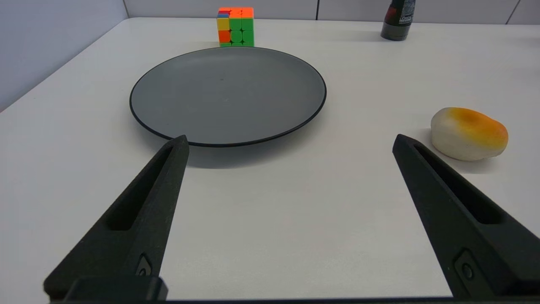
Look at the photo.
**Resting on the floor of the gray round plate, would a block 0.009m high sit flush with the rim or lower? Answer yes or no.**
yes

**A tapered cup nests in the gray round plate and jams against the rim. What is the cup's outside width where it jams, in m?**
0.207m

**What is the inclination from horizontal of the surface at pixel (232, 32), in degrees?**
90 degrees

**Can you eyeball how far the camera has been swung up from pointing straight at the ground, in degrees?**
48 degrees

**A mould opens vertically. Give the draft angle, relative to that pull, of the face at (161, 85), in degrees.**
68 degrees

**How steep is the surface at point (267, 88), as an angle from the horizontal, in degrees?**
3 degrees

